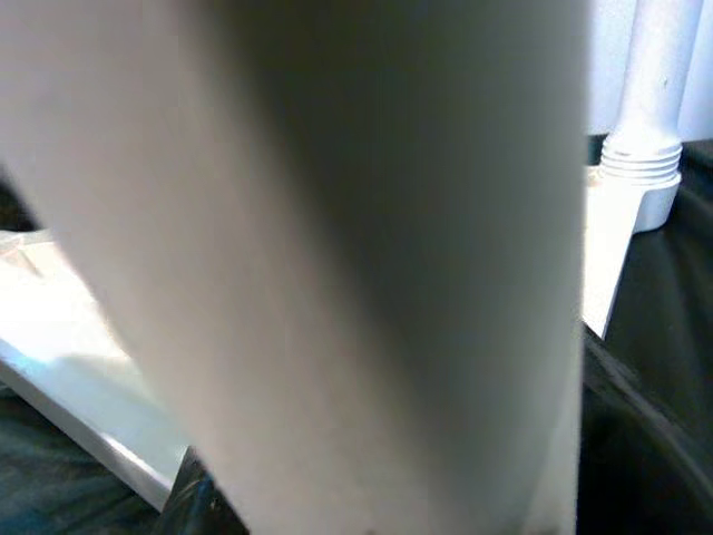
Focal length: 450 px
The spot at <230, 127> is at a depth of 4 centimeters.
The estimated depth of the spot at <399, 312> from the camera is 5 centimeters.
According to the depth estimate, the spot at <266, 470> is 6 centimeters from the camera.
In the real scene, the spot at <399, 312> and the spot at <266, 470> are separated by 3 centimeters, point to point.
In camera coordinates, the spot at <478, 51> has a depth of 4 centimeters.
